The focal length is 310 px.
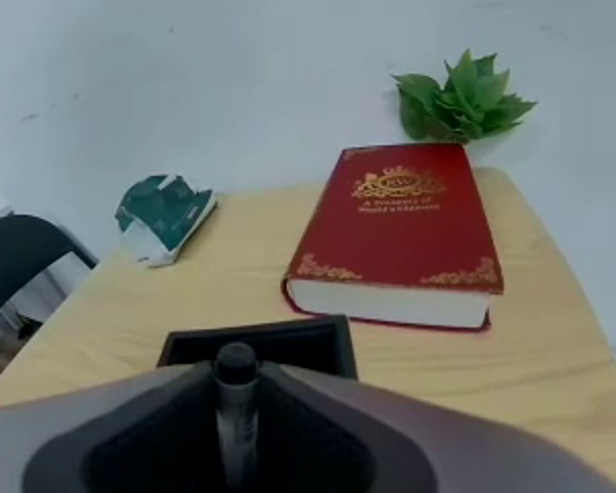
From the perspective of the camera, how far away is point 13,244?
57.8 centimetres

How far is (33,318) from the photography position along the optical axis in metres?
1.247

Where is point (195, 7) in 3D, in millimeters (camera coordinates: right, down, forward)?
(-153, -360, 360)

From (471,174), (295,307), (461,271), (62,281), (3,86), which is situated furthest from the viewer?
(62,281)

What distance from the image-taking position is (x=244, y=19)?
1.216 feet

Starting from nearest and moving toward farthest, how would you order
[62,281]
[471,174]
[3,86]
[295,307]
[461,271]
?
1. [461,271]
2. [295,307]
3. [471,174]
4. [3,86]
5. [62,281]

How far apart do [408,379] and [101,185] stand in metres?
0.710

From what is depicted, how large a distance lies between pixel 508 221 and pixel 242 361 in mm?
368

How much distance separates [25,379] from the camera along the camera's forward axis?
26.0cm

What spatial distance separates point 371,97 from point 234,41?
22.0cm

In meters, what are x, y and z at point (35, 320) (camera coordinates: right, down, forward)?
(-1.429, 0.447, 1.252)

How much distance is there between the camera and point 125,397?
0.072 meters

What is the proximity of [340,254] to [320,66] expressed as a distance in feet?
0.945

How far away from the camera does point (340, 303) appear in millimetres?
277

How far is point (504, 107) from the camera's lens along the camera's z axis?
37.1cm

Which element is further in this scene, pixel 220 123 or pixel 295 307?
pixel 220 123

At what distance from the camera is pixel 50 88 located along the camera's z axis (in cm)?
46.2

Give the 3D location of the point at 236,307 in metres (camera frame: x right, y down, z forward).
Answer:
(-0.074, 0.066, 0.322)

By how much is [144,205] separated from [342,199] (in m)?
0.262

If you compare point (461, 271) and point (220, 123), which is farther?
point (220, 123)

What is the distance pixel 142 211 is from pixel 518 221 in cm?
47.2

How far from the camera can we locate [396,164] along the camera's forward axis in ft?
1.320

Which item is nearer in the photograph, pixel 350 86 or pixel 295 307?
pixel 295 307
